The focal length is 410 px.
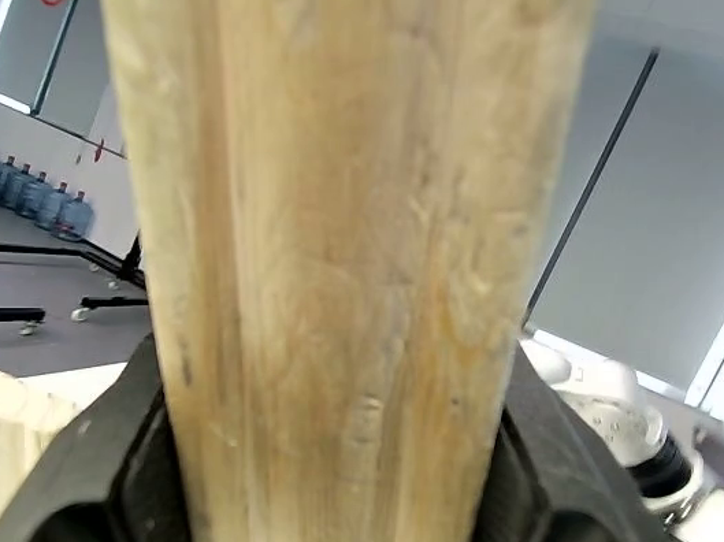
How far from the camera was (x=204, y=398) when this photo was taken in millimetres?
61

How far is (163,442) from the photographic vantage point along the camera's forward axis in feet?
0.201

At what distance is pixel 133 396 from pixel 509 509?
6.1cm

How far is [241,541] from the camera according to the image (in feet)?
0.222

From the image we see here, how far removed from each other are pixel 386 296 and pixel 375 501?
32mm

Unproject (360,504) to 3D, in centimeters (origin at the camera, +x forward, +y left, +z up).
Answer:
(6.4, 0.0, -3.6)

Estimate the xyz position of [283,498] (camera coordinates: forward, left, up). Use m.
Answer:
(0.064, 0.012, -0.036)

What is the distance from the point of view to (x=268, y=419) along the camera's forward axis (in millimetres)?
61

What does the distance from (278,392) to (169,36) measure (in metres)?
0.049

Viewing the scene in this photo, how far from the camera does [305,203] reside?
0.189 feet

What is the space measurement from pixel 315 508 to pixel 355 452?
12mm

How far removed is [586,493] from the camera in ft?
0.207

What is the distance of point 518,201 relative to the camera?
5.9cm

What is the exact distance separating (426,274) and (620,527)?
0.046 meters

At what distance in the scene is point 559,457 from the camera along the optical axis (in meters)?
0.065

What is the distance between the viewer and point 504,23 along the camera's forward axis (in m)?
0.051

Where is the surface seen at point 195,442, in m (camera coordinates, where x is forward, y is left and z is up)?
(0.063, 0.026, -0.027)
